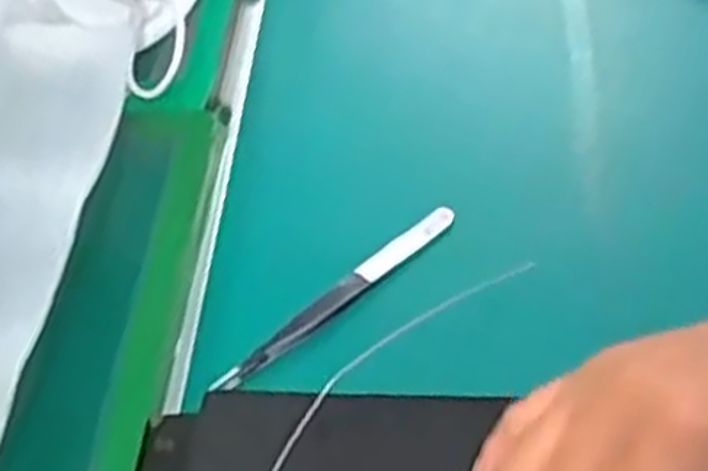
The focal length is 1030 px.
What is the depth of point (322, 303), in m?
0.438
